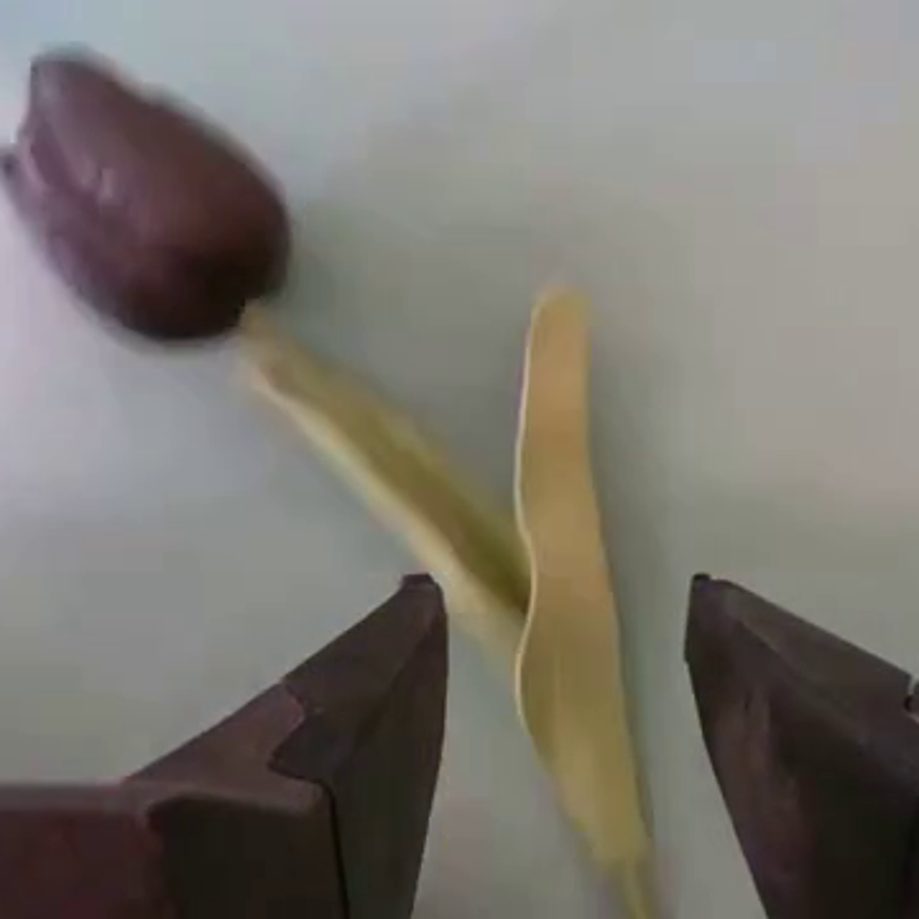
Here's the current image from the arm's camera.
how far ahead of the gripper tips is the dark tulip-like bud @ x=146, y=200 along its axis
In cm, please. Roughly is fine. 4
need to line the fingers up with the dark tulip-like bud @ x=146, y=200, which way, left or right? left
